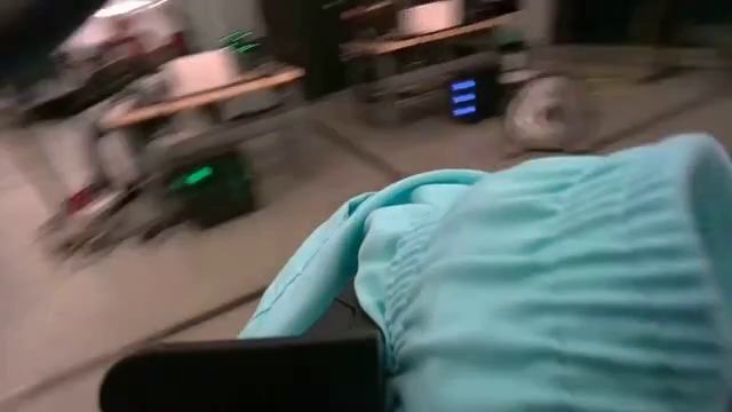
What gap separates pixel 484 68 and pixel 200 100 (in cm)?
208.6

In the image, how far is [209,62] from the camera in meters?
2.366

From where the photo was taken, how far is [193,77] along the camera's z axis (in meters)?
2.364

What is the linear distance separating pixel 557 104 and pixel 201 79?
2.362m

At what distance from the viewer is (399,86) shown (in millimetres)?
2983

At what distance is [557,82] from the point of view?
8.124 feet

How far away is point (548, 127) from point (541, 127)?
0.142 ft

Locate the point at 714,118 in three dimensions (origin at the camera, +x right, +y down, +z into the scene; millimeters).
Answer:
(2400, -634, 2551)

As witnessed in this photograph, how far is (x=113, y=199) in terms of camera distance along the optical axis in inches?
101.22

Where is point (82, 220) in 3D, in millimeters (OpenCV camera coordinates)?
(-1997, 73, 2569)

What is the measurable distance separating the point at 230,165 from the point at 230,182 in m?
0.117

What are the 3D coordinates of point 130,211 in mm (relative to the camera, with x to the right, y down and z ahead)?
(-1716, 9, 2661)

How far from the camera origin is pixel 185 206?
2.463 metres

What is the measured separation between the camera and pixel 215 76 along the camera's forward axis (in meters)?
2.400

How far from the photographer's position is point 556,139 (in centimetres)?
251.5

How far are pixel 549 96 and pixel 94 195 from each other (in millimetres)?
3233

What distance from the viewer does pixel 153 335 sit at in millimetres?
1793
